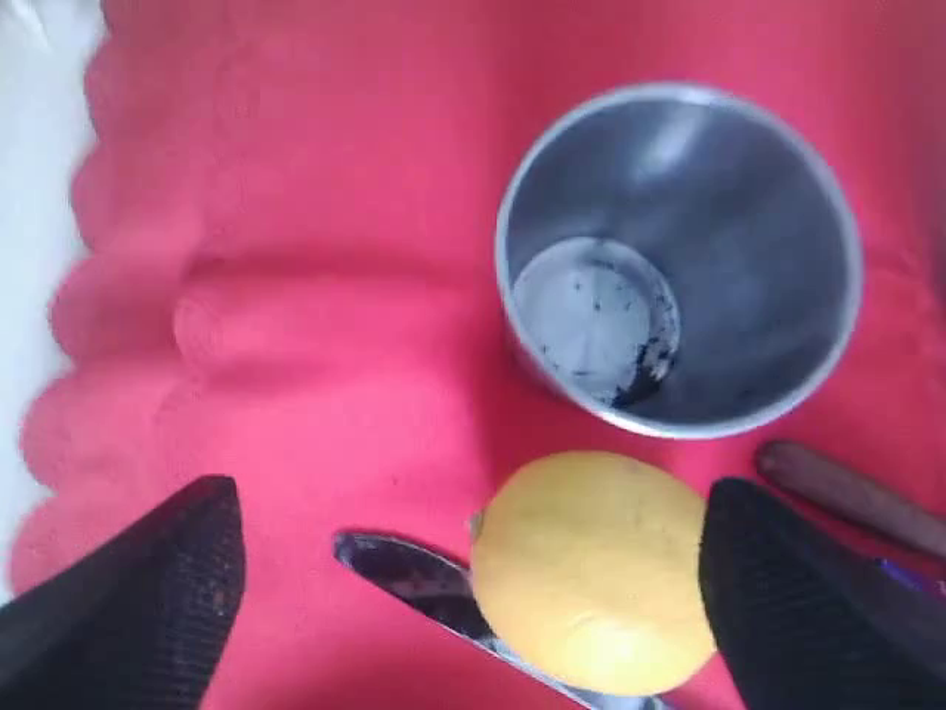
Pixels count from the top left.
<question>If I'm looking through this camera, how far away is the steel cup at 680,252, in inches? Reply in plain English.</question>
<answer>From the viewpoint of this photo, the steel cup at 680,252 is 8.5 in away.</answer>
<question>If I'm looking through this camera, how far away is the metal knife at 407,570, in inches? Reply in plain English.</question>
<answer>From the viewpoint of this photo, the metal knife at 407,570 is 8.2 in away.</answer>
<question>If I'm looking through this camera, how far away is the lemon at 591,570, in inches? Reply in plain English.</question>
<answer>From the viewpoint of this photo, the lemon at 591,570 is 6.5 in away.</answer>
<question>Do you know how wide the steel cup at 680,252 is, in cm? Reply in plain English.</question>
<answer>Edge to edge, the steel cup at 680,252 spans 7.7 cm.</answer>
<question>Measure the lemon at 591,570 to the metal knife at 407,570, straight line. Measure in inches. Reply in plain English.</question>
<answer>The metal knife at 407,570 lies at a distance from the lemon at 591,570 of about 2.6 in.</answer>
